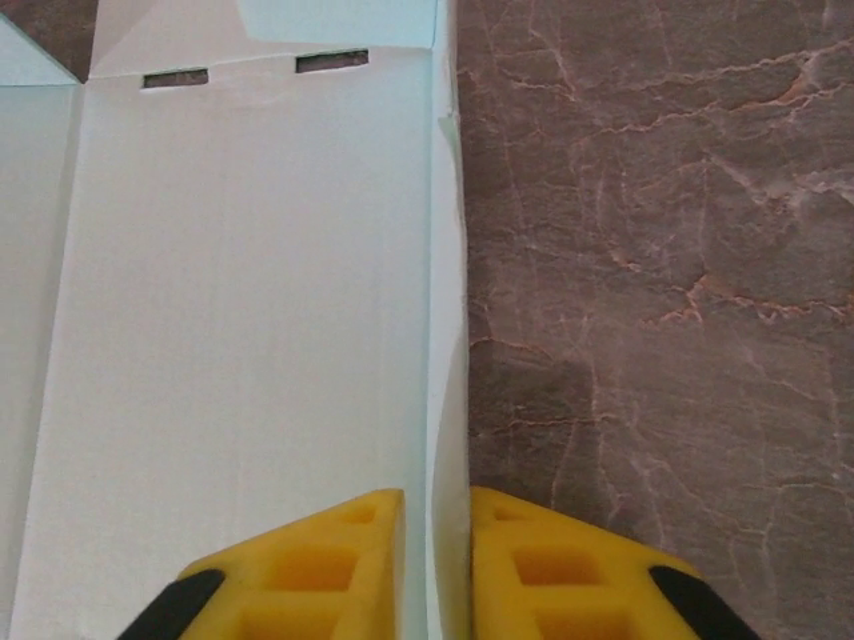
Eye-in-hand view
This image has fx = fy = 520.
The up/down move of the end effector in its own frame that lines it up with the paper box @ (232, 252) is 30 millimeters up.
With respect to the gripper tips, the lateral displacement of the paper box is 49 millimeters to the left.
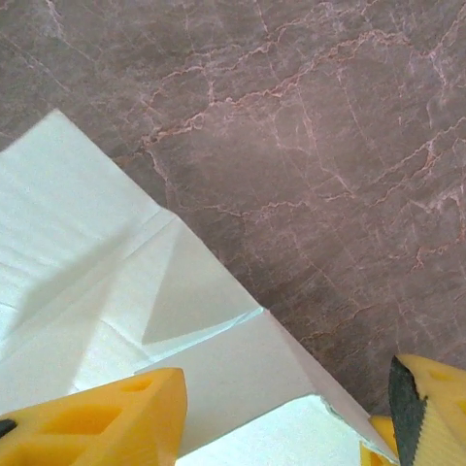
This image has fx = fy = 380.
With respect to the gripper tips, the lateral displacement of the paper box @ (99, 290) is 74 millimeters to the left.
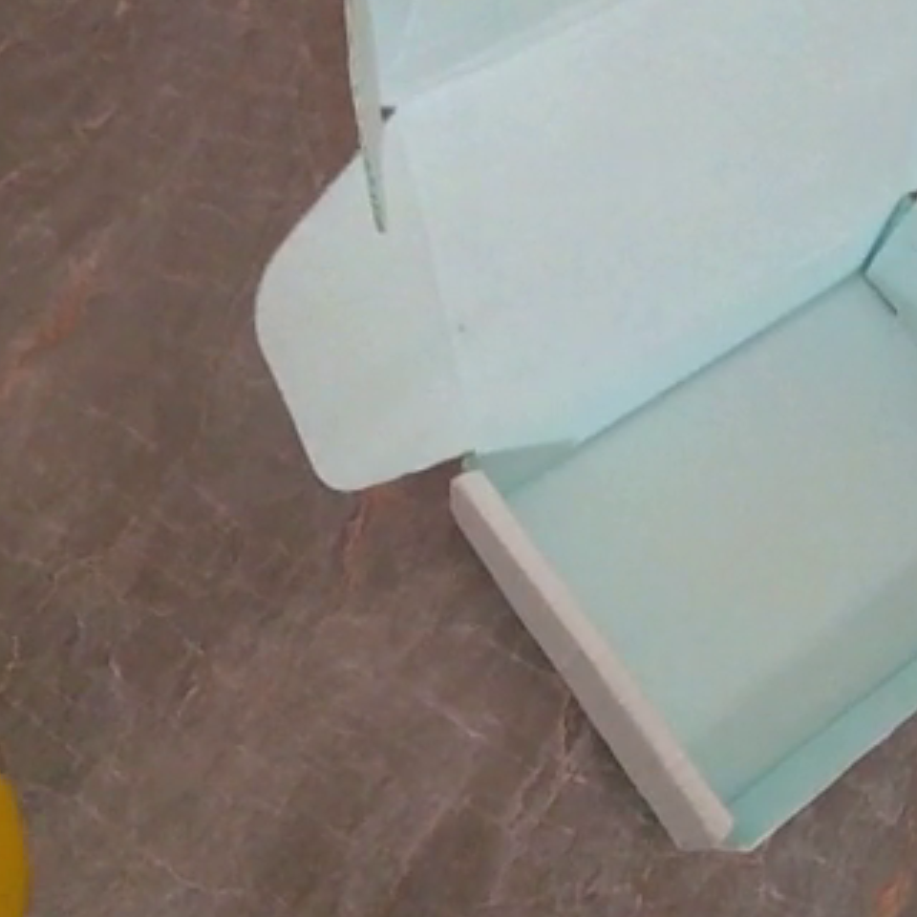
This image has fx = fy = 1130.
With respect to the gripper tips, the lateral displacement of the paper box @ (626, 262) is 11 millimeters to the right.
